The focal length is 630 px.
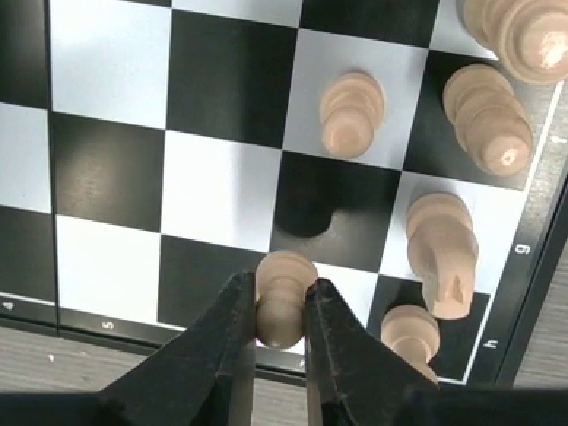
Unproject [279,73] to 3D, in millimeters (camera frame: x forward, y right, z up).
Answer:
(157, -1, 35)

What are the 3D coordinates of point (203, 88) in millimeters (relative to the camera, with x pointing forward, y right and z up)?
(162, -21, 32)

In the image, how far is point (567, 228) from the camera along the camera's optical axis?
165 mm

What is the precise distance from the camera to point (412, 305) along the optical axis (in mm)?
180

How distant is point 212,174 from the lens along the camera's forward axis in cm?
17.2

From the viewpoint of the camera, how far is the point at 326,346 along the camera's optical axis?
9.7 centimetres

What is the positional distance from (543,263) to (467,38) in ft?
0.21

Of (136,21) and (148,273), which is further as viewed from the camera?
(148,273)

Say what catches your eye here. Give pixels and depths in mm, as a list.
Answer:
- upright pawn [282, 292]: 142 mm

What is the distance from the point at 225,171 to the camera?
6.73 inches

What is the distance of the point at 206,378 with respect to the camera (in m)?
0.08

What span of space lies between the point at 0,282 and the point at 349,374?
14.9cm

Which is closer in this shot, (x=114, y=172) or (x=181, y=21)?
(x=181, y=21)

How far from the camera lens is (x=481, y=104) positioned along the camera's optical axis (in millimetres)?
127

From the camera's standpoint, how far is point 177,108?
165 millimetres

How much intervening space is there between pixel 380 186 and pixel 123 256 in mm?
78

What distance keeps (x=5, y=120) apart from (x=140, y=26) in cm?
4.9

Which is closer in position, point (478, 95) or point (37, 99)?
point (478, 95)
